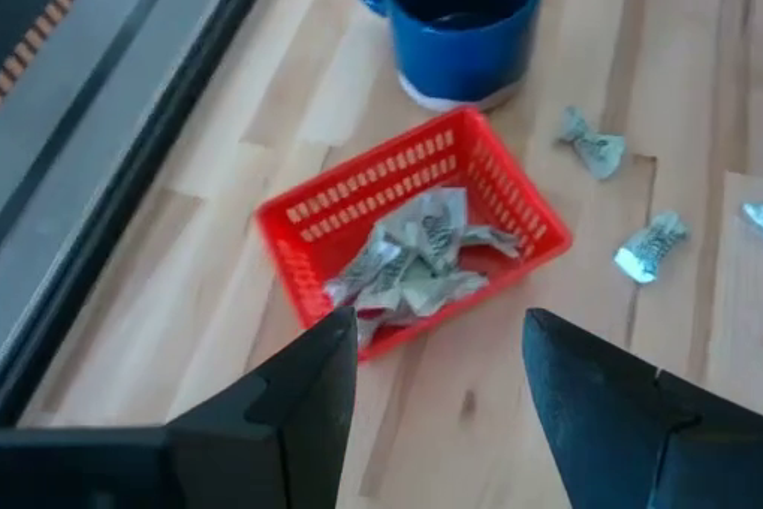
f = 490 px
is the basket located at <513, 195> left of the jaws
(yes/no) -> No
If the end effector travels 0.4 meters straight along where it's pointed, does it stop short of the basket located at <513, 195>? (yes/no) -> No
